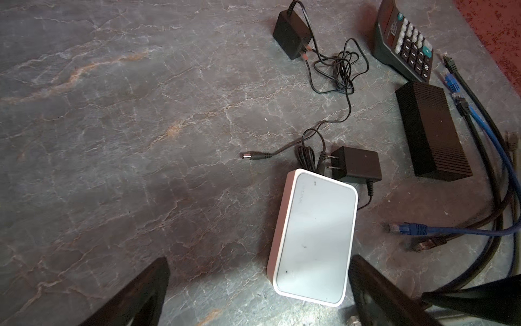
Which way to the adapter at (292,33) from the tool tip, left or right? Use a full sentence. Relative to my fingers, the adapter at (292,33) is on my right.
Where does the adapter at (292,33) lie vertically with respect to the gripper's line of approach, according to the wrist camera in cm? Use a full sentence. In the end effector frame, the vertical misalignment between the approach axis and the adapter at (292,33) is 12.2 centimetres up.
What's the approach distance from the fingertips to the adapter at (292,33) in cm? Use a full sentence. The axial distance from the jaws to the adapter at (292,33) is 23.7 centimetres.
